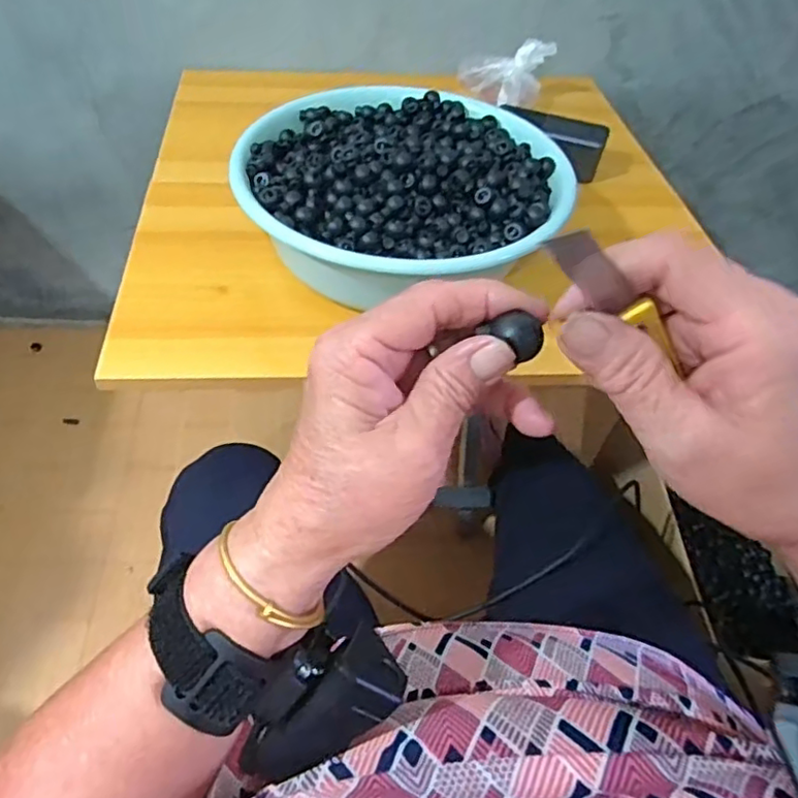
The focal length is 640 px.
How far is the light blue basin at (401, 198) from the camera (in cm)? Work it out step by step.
Edges: (254, 224), (559, 146)
True span ≈ 29.3 cm
Apparent span = √((559 - 254)² + (224 - 146)²) = 315 px
Distance = focal length · true span / apparent span = 640 · 29.3 / 315 = 59.5 cm
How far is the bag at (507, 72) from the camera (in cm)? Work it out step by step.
Edges: (458, 78), (555, 43)
True span ≈ 13.5 cm
Apparent span = √((555 - 458)² + (78 - 43)²) = 103 px
Distance = focal length · true span / apparent span = 640 · 13.5 / 103 = 83.9 cm
